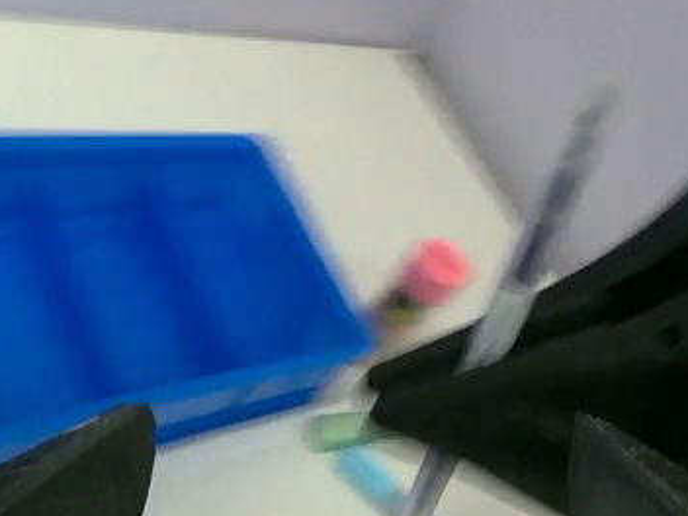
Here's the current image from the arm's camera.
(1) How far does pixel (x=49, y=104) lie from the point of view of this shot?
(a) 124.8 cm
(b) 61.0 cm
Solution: b
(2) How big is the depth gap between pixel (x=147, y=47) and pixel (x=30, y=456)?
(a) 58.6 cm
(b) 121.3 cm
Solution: a
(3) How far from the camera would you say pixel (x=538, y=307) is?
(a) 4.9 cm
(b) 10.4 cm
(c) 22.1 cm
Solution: c
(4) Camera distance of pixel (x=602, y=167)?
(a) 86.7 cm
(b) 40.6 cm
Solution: a
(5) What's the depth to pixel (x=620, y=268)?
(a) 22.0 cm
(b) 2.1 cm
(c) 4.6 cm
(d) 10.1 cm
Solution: a
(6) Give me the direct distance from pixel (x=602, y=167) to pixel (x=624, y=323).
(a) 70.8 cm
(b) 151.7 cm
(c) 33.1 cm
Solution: a
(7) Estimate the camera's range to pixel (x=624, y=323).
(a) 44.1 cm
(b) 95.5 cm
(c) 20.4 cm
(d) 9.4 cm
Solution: c
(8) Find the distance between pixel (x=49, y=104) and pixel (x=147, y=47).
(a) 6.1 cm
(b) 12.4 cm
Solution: b
